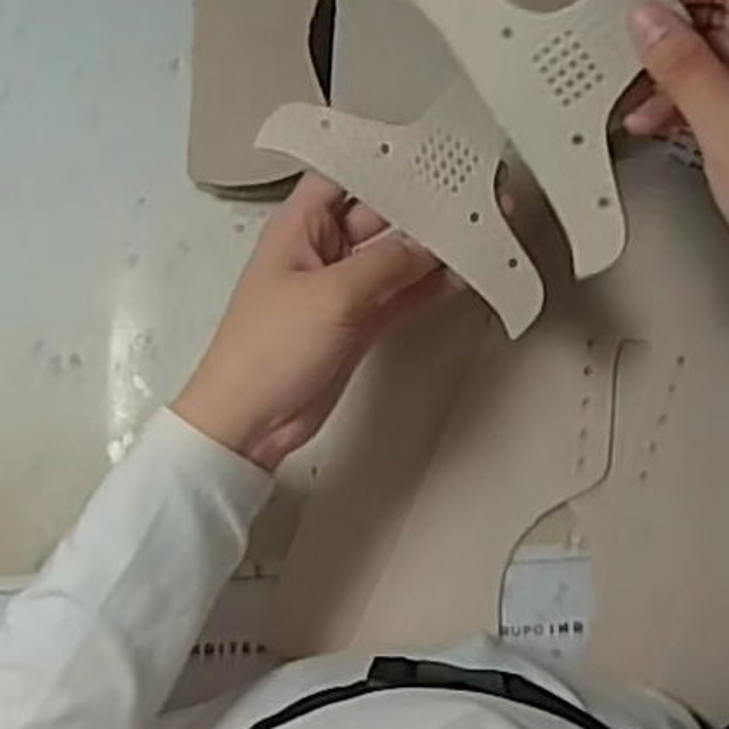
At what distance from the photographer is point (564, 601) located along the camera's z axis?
49.3 centimetres

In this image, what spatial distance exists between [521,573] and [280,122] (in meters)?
0.234

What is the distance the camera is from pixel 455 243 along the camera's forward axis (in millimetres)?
415

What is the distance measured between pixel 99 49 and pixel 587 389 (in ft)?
0.957

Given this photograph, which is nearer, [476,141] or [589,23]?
[589,23]

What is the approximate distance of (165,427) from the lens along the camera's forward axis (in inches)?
14.86

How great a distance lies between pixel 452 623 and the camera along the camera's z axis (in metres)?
0.497

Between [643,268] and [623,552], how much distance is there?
13.5 cm

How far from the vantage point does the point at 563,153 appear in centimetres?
36.9

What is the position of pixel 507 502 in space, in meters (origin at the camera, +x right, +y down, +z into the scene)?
(0.068, 0.064, 0.502)

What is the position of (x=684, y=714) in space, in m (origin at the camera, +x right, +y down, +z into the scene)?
(0.138, 0.150, 0.456)

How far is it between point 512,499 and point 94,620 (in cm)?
20.8

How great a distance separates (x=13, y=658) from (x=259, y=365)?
0.129m

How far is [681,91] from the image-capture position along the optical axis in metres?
0.331

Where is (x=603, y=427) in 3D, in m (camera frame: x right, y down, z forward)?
(0.113, 0.030, 0.502)

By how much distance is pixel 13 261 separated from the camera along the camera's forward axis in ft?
1.738

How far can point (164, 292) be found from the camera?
52.2cm

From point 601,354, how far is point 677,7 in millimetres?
200

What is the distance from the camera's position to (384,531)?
50.5cm
